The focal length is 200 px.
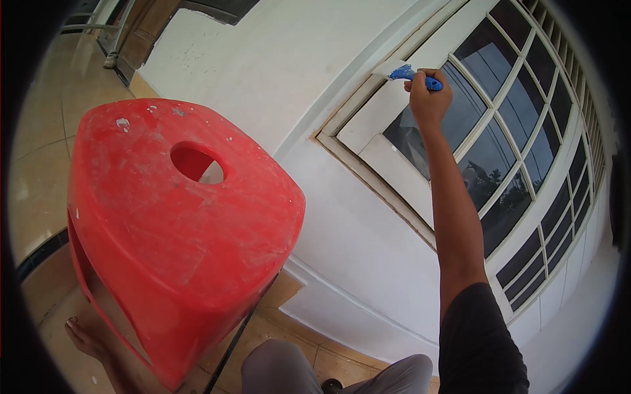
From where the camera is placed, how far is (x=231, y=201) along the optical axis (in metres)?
0.16

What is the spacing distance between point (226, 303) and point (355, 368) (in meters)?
1.13

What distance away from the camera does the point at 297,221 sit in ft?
0.68

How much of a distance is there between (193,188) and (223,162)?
6.7cm

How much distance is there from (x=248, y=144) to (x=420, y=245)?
57.6 centimetres

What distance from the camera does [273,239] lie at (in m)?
0.16

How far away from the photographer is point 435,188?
11.88 inches

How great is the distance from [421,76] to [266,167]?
29.6 cm

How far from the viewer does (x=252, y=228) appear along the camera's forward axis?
0.15 meters

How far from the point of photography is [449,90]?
0.812 ft

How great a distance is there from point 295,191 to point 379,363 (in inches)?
50.44

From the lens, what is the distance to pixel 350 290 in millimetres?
664

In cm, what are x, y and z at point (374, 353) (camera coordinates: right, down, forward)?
(30.5, 80.9, 81.5)

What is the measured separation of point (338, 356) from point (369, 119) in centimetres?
106.6

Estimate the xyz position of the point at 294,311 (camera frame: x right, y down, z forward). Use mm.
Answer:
(-91, 451, 733)

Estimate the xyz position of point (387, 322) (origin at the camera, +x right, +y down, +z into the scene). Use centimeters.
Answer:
(29.6, 50.9, 70.2)

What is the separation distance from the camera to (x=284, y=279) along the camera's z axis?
0.67 metres

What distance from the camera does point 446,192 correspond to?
27.4 centimetres
